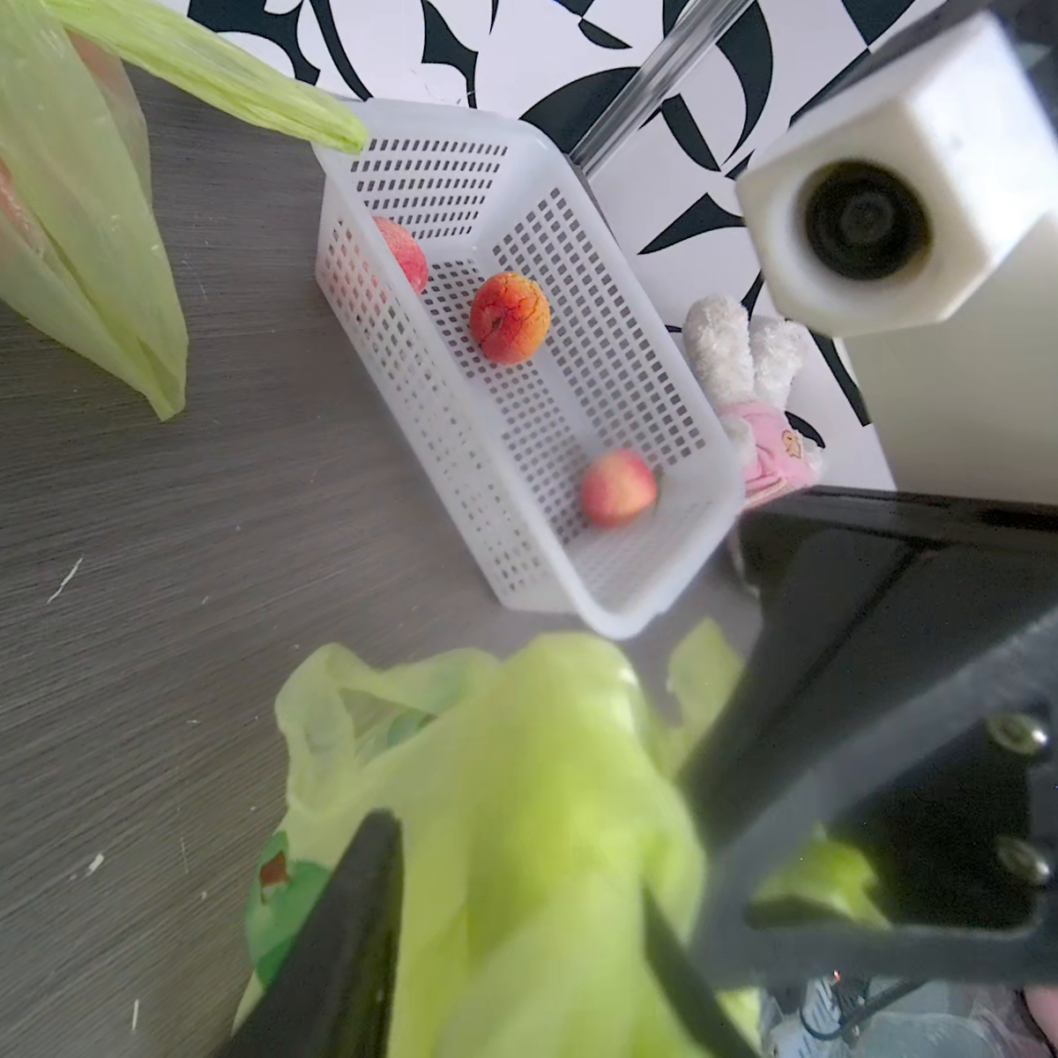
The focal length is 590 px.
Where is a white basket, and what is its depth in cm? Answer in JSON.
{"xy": [461, 174], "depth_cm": 47.3}
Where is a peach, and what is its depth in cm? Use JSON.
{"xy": [508, 310], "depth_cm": 47.4}
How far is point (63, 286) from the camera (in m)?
0.253
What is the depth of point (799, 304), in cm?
10.2
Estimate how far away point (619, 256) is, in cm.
51.1
